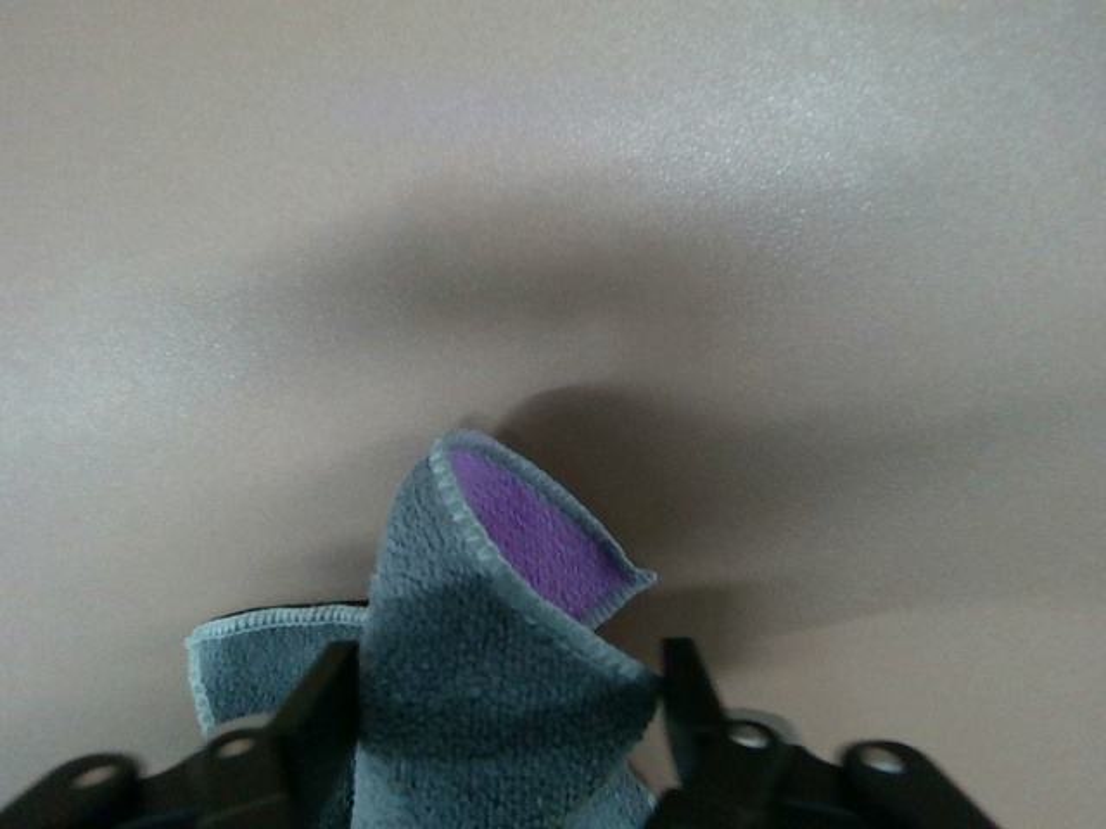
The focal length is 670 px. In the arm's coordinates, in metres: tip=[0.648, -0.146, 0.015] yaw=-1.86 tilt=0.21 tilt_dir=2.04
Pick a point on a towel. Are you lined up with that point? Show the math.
Towel: at (495, 631)
Where the gripper would land: (513, 660)
Error right in the image ≈ 0.004 m
Error up in the image ≈ 0.028 m
Image right, in the arm's axes = (cos(yaw), sin(yaw)) = (cos(-1.86), sin(-1.86)) = (-0.285, -0.958)
Image up, in the arm's axes = (-sin(yaw), cos(yaw)) = (0.958, -0.285)
Move = error right × image right + error up × image up = 0.004 × (-0.285, -0.958) + 0.028 × (0.958, -0.285) = (0.026, -0.012) m
Target = tip + move = (0.648, -0.146) + (0.026, -0.012) = (0.674, -0.158) m
Distance to move = √(0.026² + (-0.012)²) = 0.029 m
Lined up (within 0.02 m)? 0.029 ≥ 0.02, so no
